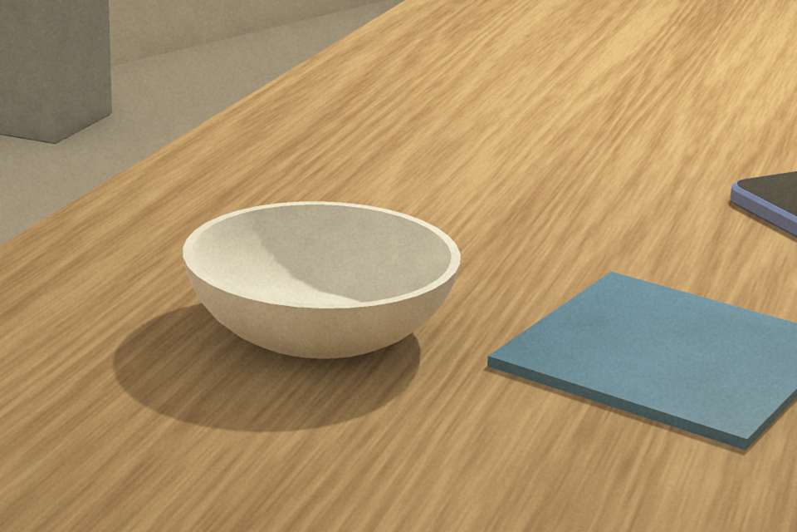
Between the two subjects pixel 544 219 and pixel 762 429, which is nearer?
pixel 762 429

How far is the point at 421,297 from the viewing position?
49.0cm

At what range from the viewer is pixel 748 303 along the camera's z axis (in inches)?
22.29

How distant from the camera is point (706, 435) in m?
0.473

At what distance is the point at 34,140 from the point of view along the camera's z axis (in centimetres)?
306.7

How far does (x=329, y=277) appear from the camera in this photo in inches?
21.82

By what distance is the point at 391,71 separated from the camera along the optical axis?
823mm

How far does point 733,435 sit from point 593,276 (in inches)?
5.02

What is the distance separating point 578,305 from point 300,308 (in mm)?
117

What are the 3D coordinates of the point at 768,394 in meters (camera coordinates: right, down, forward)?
(0.116, 0.040, 0.493)

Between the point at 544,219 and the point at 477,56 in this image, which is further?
the point at 477,56

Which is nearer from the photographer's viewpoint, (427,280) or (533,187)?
(427,280)

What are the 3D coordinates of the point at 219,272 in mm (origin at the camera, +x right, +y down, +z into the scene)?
(-61, 2, 534)

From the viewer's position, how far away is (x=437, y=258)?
0.535 metres

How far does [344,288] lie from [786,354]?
0.496 feet

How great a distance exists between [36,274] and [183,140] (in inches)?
6.28

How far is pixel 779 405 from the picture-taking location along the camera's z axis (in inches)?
19.15

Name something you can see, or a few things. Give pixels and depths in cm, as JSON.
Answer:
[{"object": "tile", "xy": [663, 357], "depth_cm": 51.4}]
